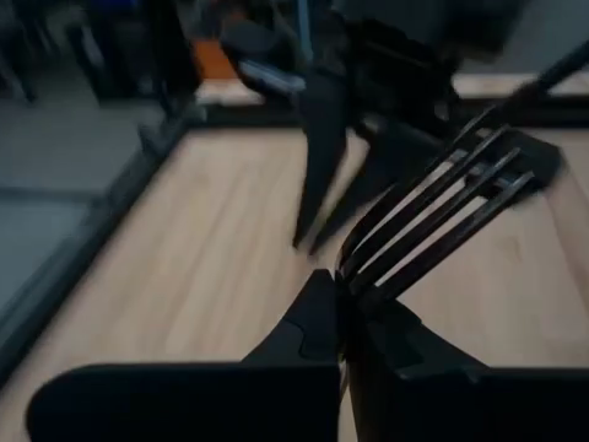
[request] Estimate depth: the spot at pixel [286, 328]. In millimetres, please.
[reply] About 72 millimetres.
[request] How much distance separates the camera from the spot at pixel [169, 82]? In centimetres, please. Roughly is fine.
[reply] 276 centimetres from the camera.
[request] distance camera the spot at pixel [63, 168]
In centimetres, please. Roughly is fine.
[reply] Roughly 235 centimetres from the viewpoint.
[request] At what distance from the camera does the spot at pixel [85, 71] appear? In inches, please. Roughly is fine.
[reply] Roughly 111 inches from the viewpoint.
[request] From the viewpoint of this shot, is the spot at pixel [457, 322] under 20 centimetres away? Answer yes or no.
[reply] No.
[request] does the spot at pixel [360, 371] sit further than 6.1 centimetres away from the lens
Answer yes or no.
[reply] Yes.
